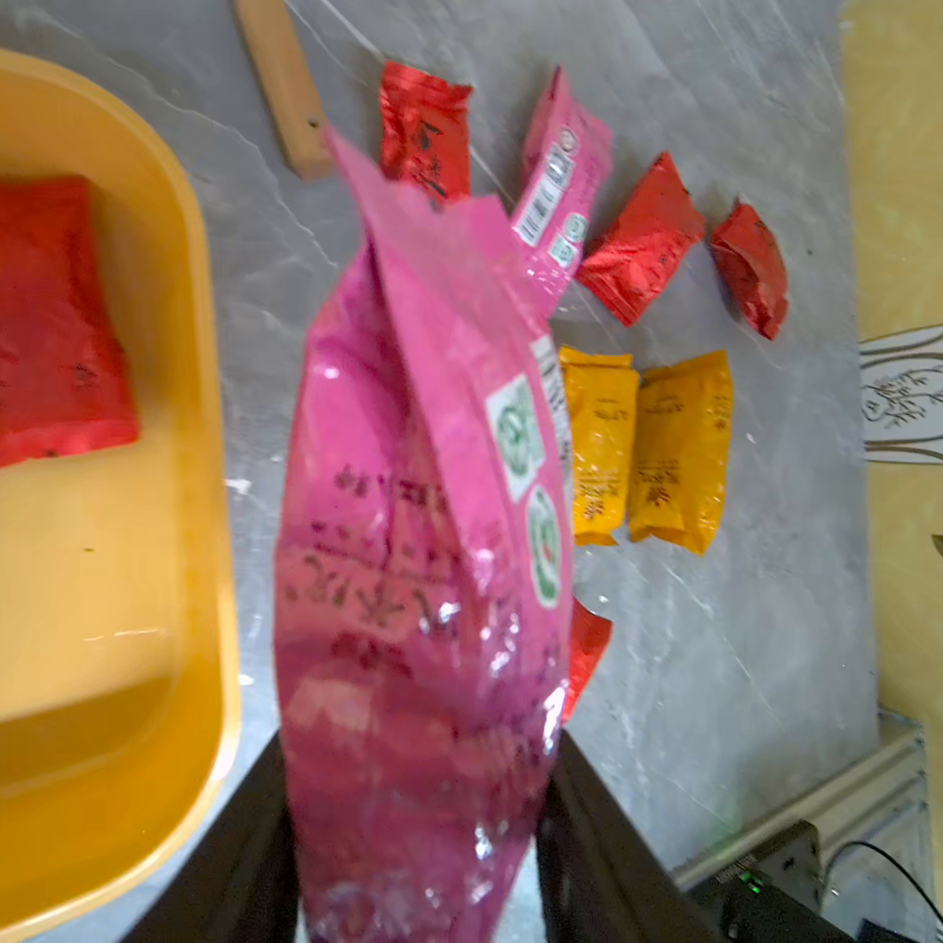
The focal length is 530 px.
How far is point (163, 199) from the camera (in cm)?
18.9
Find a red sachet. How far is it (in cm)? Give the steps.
Pixel: (631, 263)
Edges: (601, 301), (686, 189)
Apparent size = √((686 - 601)² + (301 - 189)²) = 141 px
Physical size ≈ 8.9 cm
Depth = focal length · physical size / apparent size = 530 · 8.9 / 141 = 33.5 cm
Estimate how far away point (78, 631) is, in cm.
21.4
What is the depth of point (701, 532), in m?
0.32
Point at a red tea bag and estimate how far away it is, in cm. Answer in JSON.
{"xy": [34, 361], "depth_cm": 18.9}
